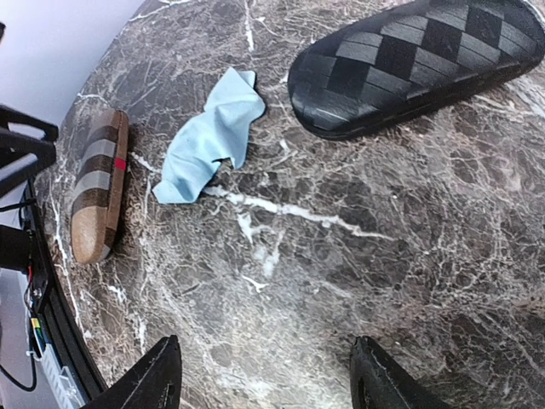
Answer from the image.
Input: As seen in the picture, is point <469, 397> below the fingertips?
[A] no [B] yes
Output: B
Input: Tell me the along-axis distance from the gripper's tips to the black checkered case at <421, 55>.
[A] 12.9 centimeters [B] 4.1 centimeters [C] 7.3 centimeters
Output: C
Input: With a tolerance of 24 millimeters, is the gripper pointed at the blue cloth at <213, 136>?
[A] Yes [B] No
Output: B
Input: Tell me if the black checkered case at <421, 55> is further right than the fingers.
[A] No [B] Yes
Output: B
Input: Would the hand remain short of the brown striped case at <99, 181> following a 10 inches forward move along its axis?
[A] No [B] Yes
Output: A
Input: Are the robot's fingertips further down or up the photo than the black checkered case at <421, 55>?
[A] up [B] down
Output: B
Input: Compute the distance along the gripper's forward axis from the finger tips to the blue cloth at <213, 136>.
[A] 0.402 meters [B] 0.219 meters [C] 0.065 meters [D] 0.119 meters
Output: D
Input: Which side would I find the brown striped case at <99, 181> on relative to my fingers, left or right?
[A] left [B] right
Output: A
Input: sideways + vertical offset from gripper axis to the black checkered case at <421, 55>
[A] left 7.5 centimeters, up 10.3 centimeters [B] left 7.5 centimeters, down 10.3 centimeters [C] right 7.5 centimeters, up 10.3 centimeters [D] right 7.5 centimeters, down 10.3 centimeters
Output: C
